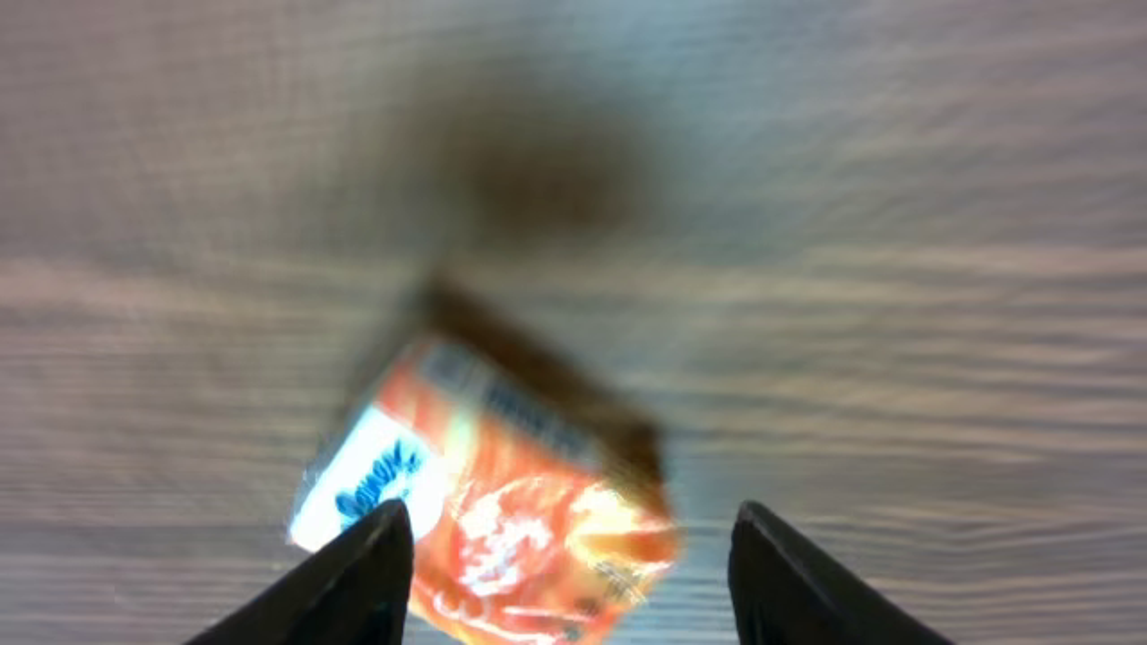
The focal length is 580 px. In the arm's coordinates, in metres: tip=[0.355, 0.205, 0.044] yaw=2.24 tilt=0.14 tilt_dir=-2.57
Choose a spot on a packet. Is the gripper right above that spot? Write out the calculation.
Packet: at (543, 529)
Going straight down, the gripper lands at: (566, 442)
Gap right in the picture ≈ -0.004 m
Gap up in the picture ≈ -0.017 m
Picture right, in the arm's axes = (cos(yaw), sin(yaw)) = (cos(2.24), sin(2.24)) = (-0.620, 0.784)
Picture up, in the arm's axes = (-sin(yaw), cos(yaw)) = (-0.784, -0.620)
Move = gap right × picture right + gap up × picture up = -0.004 × (-0.620, 0.784) + (-0.017) × (-0.784, -0.620) = (0.016, 0.007) m
Target = tip + move = (0.355, 0.205) + (0.016, 0.007) = (0.371, 0.212) m
Length of the move = √(0.016² + 0.007²) = 0.017 m
Lined up (within 0.02 m)? 0.017 < 0.02, so yes
